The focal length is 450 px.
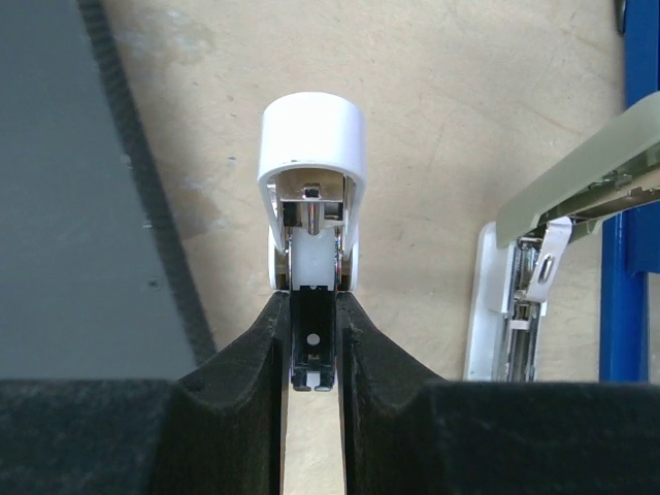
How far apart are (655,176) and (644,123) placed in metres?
0.016

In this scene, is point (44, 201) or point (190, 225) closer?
point (44, 201)

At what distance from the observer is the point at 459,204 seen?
229 mm

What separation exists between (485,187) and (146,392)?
0.221m

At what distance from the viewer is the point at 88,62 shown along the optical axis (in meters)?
0.168

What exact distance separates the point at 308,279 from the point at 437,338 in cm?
11.9

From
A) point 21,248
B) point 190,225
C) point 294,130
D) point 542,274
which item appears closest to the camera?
point 294,130

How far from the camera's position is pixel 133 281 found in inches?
6.83

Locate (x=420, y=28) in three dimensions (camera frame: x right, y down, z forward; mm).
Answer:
(44, -108, 223)

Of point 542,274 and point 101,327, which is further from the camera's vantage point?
point 542,274

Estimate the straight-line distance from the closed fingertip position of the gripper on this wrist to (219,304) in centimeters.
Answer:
8.7

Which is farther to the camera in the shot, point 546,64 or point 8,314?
point 546,64

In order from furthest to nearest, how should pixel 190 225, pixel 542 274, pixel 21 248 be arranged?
pixel 190 225, pixel 542 274, pixel 21 248

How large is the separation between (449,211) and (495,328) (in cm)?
6.2

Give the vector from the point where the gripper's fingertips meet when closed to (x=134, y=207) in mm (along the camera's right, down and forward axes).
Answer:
(-71, -33, 23)

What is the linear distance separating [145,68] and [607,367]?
27.7 cm

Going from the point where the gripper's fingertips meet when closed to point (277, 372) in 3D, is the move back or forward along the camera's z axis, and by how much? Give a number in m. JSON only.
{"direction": "back", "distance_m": 0.061}

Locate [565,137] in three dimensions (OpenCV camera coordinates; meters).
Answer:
(0.121, -0.057, 0.233)

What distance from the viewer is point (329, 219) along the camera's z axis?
12.1 centimetres

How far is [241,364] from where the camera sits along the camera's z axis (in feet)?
0.278

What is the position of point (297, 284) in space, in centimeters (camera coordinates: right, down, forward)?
(-1.0, 1.1, 13.8)

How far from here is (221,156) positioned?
0.216 m

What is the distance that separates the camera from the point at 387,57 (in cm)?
22.2

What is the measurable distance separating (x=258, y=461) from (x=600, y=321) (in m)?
0.236

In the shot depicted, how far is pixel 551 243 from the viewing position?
0.619 feet

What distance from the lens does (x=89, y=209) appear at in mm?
171

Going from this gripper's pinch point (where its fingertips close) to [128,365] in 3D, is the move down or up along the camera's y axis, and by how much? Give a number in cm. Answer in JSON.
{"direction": "down", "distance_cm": 2.9}
